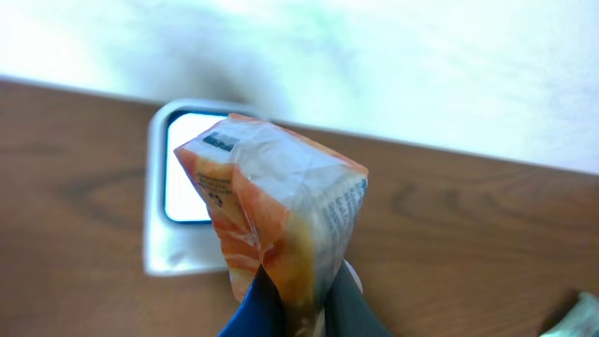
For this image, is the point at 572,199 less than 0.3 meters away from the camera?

no

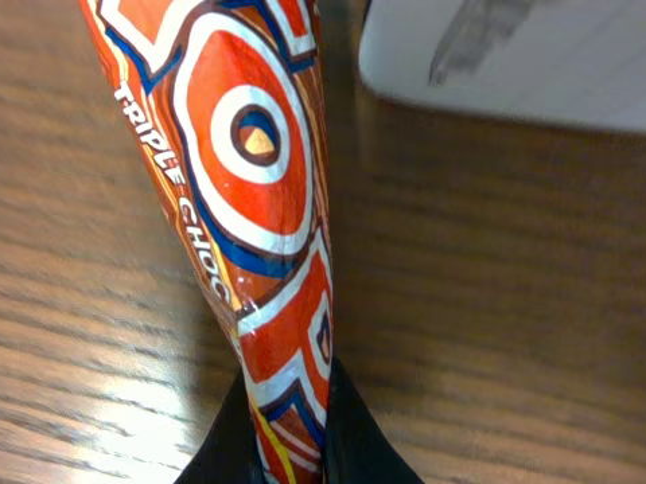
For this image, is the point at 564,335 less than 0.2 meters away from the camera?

yes

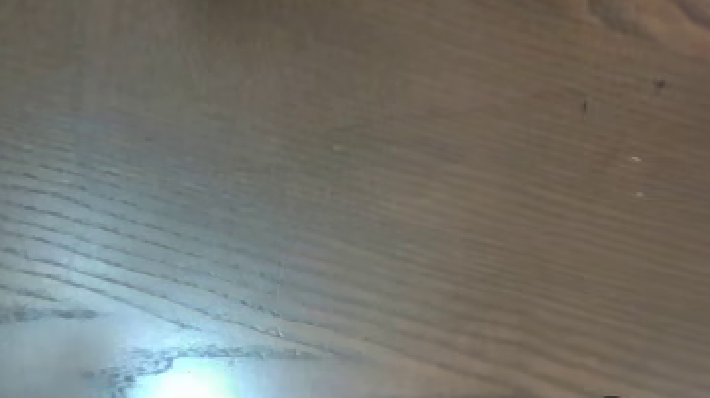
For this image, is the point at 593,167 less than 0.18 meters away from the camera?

no

